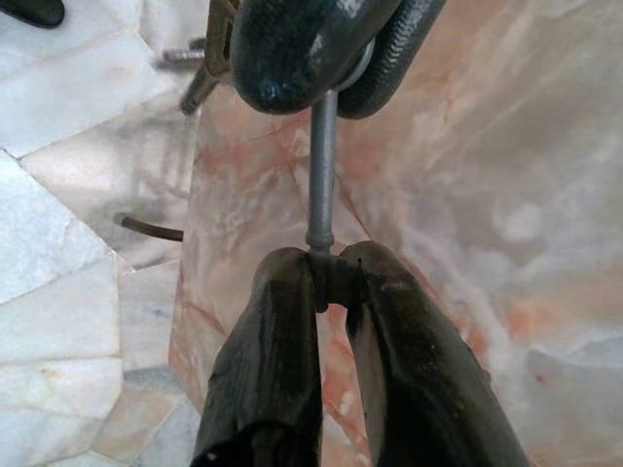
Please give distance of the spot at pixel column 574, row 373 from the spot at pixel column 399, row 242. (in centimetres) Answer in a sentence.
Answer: The 3D distance between the spot at pixel column 574, row 373 and the spot at pixel column 399, row 242 comes to 14cm.
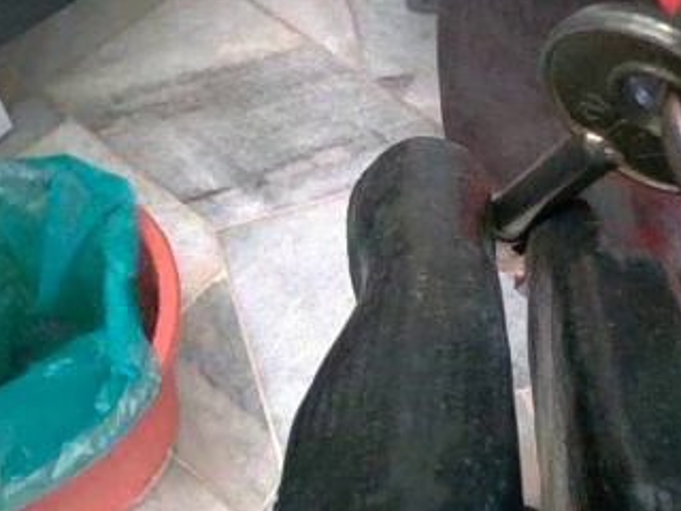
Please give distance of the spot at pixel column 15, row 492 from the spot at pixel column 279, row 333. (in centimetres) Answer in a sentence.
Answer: The 3D distance between the spot at pixel column 15, row 492 and the spot at pixel column 279, row 333 comes to 35cm.
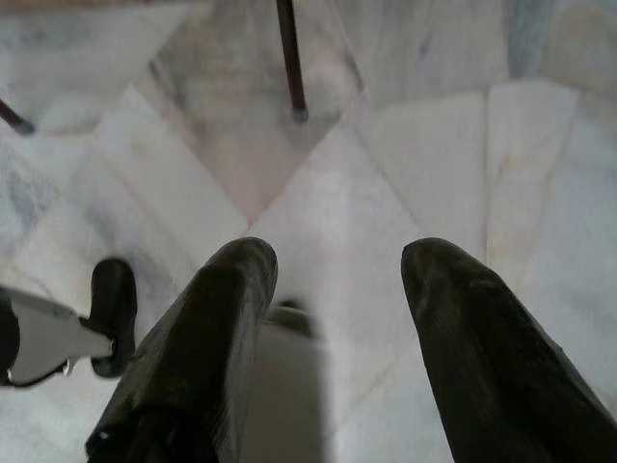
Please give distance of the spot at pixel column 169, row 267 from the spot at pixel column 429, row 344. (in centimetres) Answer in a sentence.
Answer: The 3D distance between the spot at pixel column 169, row 267 and the spot at pixel column 429, row 344 comes to 60cm.
